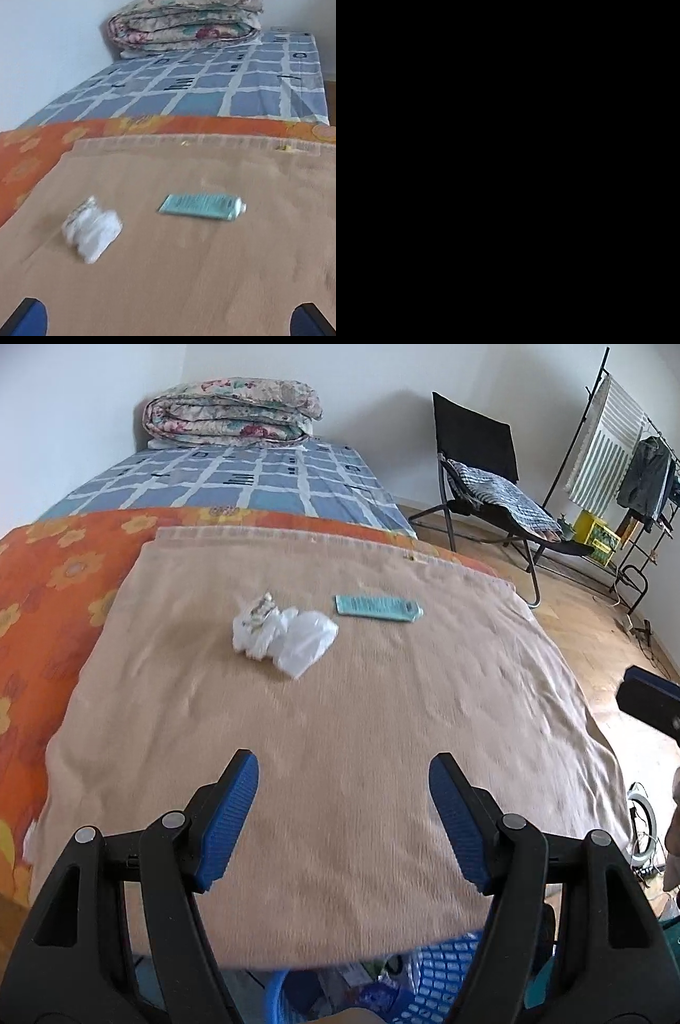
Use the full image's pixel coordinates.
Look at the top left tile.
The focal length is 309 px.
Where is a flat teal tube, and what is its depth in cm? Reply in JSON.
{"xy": [201, 207], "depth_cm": 38.3}
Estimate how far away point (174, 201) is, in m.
0.407
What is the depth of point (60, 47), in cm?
111.8
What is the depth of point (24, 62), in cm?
97.8
